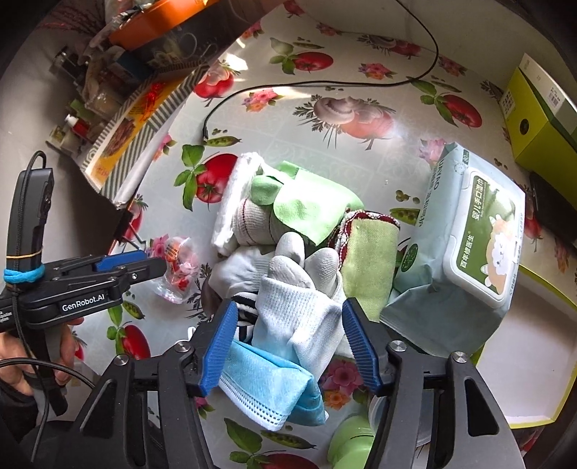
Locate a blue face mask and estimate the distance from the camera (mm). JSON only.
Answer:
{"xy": [267, 390], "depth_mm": 83}

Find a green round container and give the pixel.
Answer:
(350, 444)

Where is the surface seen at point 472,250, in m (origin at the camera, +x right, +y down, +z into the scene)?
(0.119, 0.003, 0.107)

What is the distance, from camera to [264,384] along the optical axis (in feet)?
0.283

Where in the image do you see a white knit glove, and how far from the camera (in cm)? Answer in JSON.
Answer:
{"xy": [299, 321], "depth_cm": 11.2}

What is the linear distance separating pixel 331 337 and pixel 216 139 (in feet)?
0.885

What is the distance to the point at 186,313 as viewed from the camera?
0.707 feet

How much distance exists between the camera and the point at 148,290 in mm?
235

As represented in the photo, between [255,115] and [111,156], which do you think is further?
[111,156]

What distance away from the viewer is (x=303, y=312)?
0.372ft

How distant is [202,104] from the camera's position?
10.73 inches

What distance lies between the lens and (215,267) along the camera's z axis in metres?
0.195

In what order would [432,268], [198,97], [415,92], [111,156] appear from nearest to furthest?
[432,268]
[415,92]
[198,97]
[111,156]

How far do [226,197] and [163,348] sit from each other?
0.190 m

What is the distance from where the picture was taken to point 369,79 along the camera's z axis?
0.237 metres

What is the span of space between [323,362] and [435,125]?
0.283m

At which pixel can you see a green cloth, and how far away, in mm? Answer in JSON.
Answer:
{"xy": [310, 209], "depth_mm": 155}

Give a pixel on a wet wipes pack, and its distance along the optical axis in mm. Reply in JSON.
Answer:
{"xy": [465, 245], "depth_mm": 109}

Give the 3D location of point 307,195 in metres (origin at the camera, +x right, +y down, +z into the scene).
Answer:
(0.014, -0.036, 0.158)

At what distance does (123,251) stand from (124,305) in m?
0.079

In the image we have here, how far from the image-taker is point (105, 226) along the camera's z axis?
0.955 feet

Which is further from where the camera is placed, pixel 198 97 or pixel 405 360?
pixel 198 97

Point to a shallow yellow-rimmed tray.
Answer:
[534,361]
